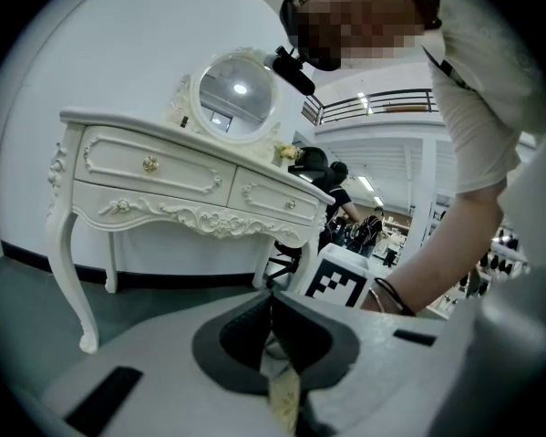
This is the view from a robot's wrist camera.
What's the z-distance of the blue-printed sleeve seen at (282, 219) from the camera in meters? The camera can't see the blue-printed sleeve from here.
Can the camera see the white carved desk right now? yes
